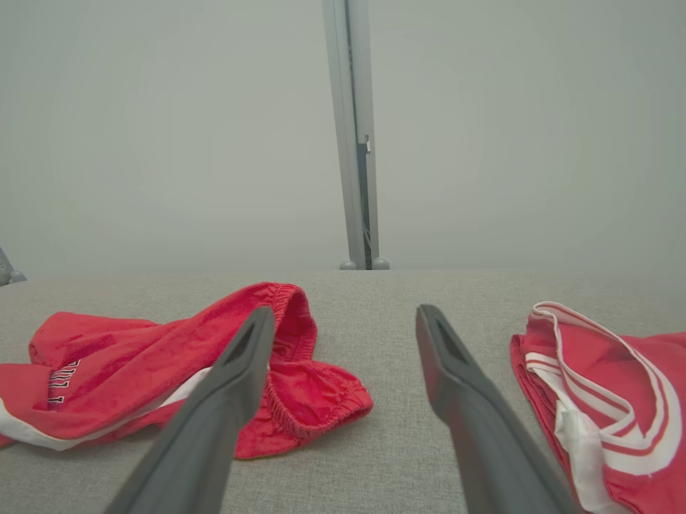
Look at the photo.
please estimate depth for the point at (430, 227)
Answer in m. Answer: About 0.753 m from the camera.
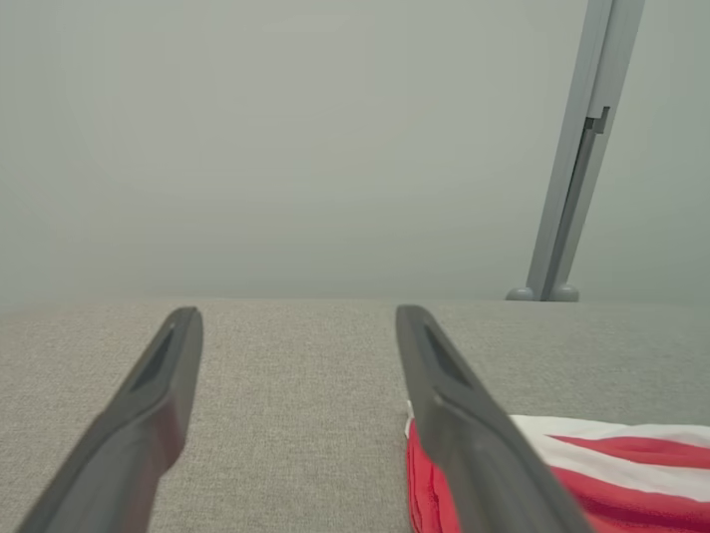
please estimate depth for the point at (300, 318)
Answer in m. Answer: About 0.412 m from the camera.
